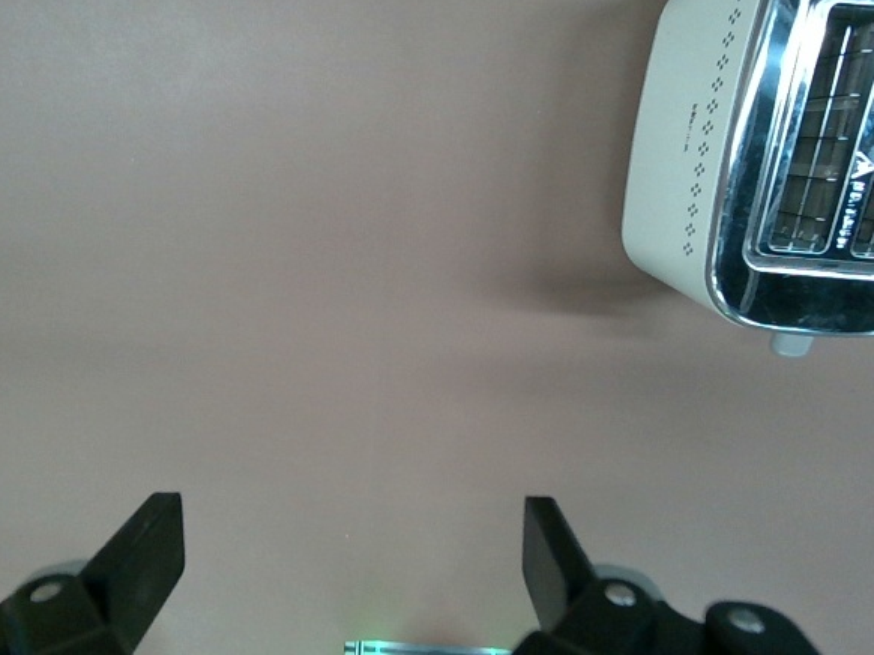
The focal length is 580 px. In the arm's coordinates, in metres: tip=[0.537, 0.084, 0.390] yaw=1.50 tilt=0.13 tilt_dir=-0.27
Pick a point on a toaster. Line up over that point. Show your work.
Toaster: at (748, 205)
Spot straight below the gripper: (392, 260)
Offset right in the picture ≈ 0.221 m
Offset up in the picture ≈ 0.066 m
Picture right, in the arm's axes = (cos(yaw), sin(yaw)) = (cos(1.50), sin(1.50)) = (0.071, 0.997)
Picture up, in the arm's axes = (-sin(yaw), cos(yaw)) = (-0.997, 0.071)
Move = offset right × picture right + offset up × picture up = 0.221 × (0.071, 0.997) + 0.066 × (-0.997, 0.071) = (-0.050, 0.225) m
Goal = tip + move = (0.537, 0.084) + (-0.050, 0.225) = (0.487, 0.309) m
Distance to move = √((-0.050)² + 0.225²) = 0.230 m
Already lined up (within 0.02 m)? 0.230 ≥ 0.02, so no
